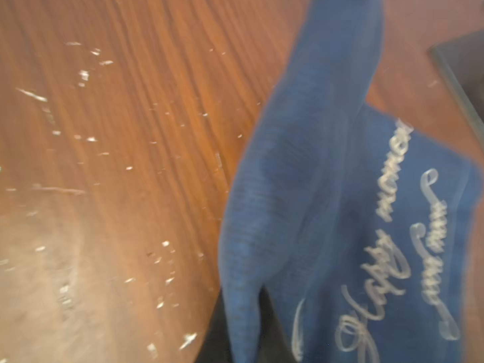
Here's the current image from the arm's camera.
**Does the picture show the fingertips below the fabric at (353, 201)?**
yes

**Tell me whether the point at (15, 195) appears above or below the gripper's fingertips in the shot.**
above

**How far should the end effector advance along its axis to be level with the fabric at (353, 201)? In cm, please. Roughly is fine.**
9

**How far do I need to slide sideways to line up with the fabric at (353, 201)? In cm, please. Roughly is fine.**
right by 10

